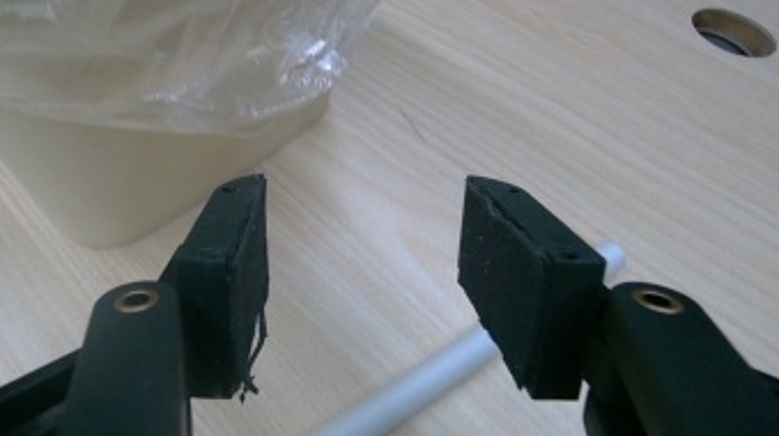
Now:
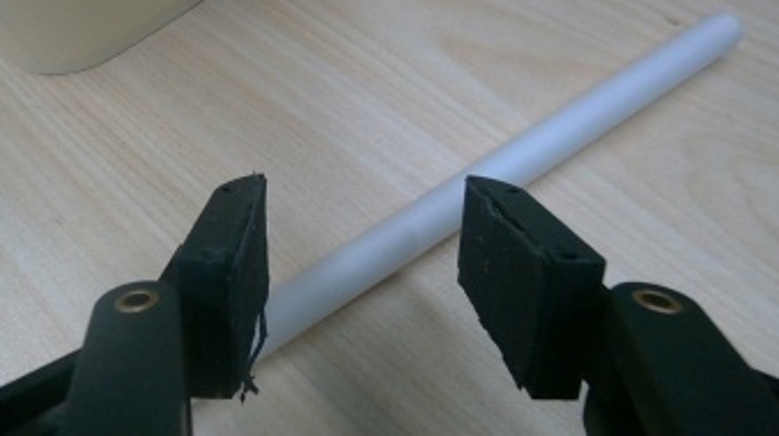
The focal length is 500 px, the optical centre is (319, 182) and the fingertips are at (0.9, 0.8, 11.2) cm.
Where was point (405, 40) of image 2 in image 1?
[379, 238]
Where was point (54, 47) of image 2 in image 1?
[97, 223]
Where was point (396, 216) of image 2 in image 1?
[371, 397]
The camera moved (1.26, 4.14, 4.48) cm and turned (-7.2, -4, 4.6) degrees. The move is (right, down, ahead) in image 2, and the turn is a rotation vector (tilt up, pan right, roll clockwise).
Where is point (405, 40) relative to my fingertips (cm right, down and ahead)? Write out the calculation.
Same point in image 1: (379, 238)
Lens distortion: small
With the camera's turn undone = (379, 238) rotated by (7.2, 4, -4.6) degrees = (416, 169)
Parallax in y = 169 − 40 = 129 px
Pixels from centre = 169 − 182 = -13 px
Depth = (focal length × move down − pixels from centre × move ahead) / parallax = (500 × 4.14 − (-13) × 4.48) / 129 = (2070 − (-58.24)) / 129 = 2128.24 / 129 = 16.5 cm
Right of the camera = (x − centre x) × depth / focal length = (405 − 319) × 16.5 / 500 = 2.8 cm
Down from the camera = (y − centre y) × depth / focal length = (40 − 182) × 16.5 / 500 = -4.7 cm
Offset = (right, down, depth) − fingertips = (2.8, -4.7, 16.5) − (0.9, 0.8, 11.2) = (1.9, -5.5, 5.3) cm
Between the fingers? no
